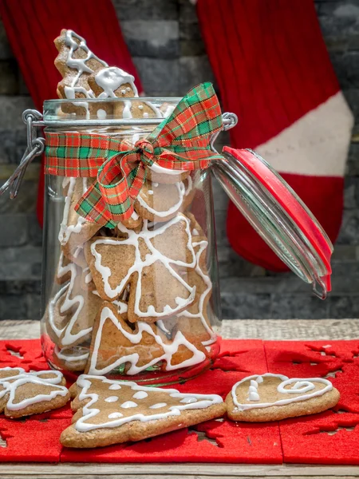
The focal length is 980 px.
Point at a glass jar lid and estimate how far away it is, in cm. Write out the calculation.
Pixel: (277, 215)
Edges: (224, 147), (329, 289)
Size in pixels = √((329 − 224)² + (289 − 147)²) = 177 px
True size ≈ 11.1 cm
Distance = focal length × true size ÷ size in pixels = 980 × 11.1 ÷ 177 = 61.5 cm
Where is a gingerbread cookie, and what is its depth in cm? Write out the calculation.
Pixel: (132, 411)
Edges: (74, 416), (224, 405)
Size in pixels = √((224 − 74)² + (416 − 405)²) = 150 px
True size ≈ 8.5 cm
Distance = focal length × true size ÷ size in pixels = 980 × 8.5 ÷ 150 = 55.5 cm
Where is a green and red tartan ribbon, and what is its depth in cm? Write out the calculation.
Pixel: (134, 161)
Edges: (46, 172), (220, 118)
Size in pixels = √((220 − 46)² + (172 − 118)²) = 182 px
True size ≈ 11.1 cm
Distance = focal length × true size ÷ size in pixels = 980 × 11.1 ÷ 182 = 59.8 cm
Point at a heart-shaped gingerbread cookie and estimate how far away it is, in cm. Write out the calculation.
Pixel: (279, 397)
Edges: (226, 401), (339, 393)
Size in pixels = √((339 − 226)² + (401 − 393)²) = 113 px
True size ≈ 6.7 cm
Distance = focal length × true size ÷ size in pixels = 980 × 6.7 ÷ 113 = 58.1 cm
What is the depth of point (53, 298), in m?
0.65
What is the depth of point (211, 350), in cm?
65.2
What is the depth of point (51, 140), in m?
0.62
